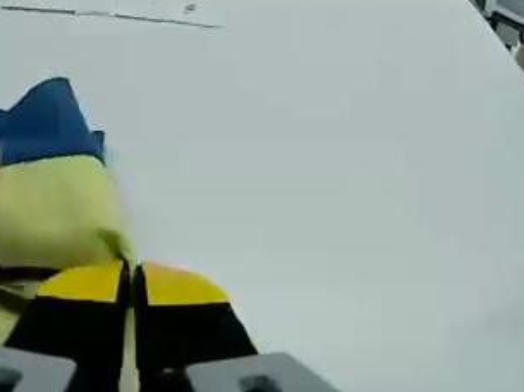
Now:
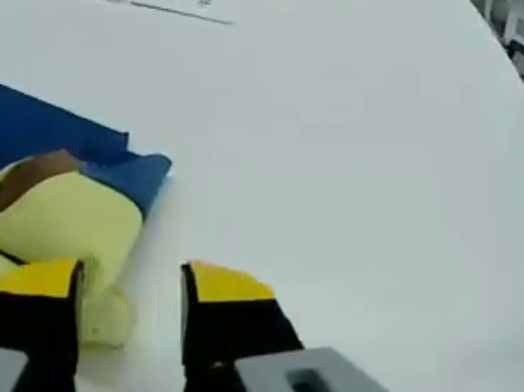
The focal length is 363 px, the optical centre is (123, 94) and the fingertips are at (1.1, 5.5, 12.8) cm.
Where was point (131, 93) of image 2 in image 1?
[125, 105]
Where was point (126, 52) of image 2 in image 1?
[115, 65]
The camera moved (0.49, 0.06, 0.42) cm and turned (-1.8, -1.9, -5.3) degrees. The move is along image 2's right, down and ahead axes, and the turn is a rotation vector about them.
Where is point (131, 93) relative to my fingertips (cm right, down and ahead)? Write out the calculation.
Same point in image 1: (125, 105)
Lens distortion: small
With the camera's turn undone = (125, 105) rotated by (1.8, 1.9, 5.3) degrees = (137, 94)
Shift in x = 137 − 131 = 6 px, too small to triangulate
Depth by eye ≈ 29.2 cm
Right of the camera = (x − centre x) × depth ÷ focal length = (131 − 123) × 29.2 ÷ 363 = 0.6 cm
Down from the camera = (y − centre y) × depth ÷ focal length = (93 − 94) × 29.2 ÷ 363 = -0.1 cm
From the fingertips = (right, down, depth) − fingertips = (0.6, -0.1, 29.2) − (1.1, 5.5, 12.8) = (-0.5, -5.6, 16.4) cm
Is that point where the fingertips would close? no
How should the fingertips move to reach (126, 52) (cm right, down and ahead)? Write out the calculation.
Same point in image 1: (115, 65)
Lens distortion: small
With the camera's turn undone = (115, 65) rotated by (1.8, 1.9, 5.3) degrees = (130, 53)
Shift in x = 130 − 126 = 4 px, too small to triangulate
Depth by eye ≈ 33.8 cm
Right of the camera = (x − centre x) × depth ÷ focal length = (126 − 123) × 33.8 ÷ 363 = 0.3 cm
Down from the camera = (y − centre y) × depth ÷ focal length = (52 − 94) × 33.8 ÷ 363 = -3.9 cm
From the fingertips = (right, down, depth) − fingertips = (0.3, -3.9, 33.8) − (1.1, 5.5, 12.8) = (-0.8, -9.4, 21.0) cm
Is that point where the fingertips would close? no
